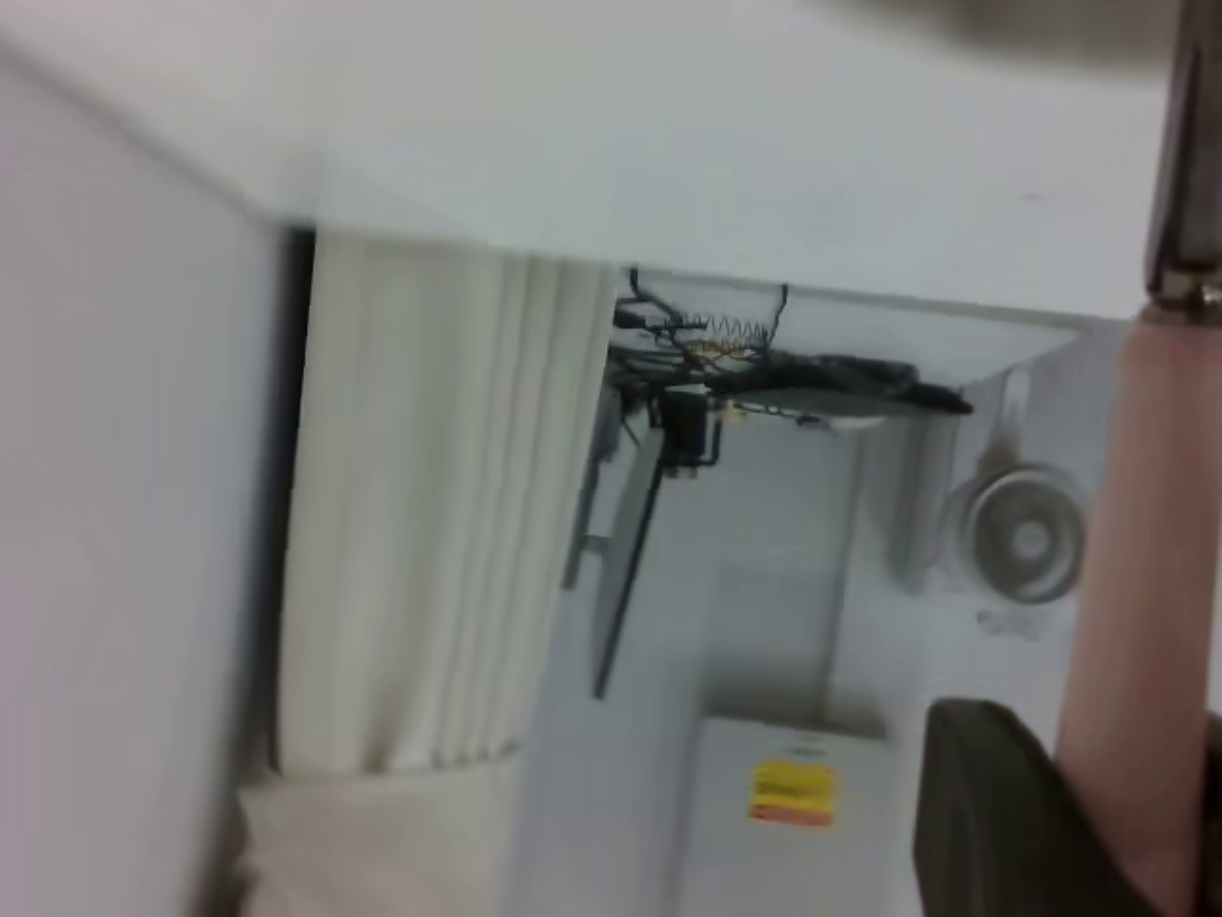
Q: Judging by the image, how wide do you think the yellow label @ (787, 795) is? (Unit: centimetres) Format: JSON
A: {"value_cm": 15.9}
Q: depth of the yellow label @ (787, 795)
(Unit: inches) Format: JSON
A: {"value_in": 88.4}
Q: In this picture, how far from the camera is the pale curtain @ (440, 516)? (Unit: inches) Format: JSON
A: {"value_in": 26.2}
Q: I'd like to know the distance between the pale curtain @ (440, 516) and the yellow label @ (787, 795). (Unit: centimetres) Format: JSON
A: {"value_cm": 175.1}
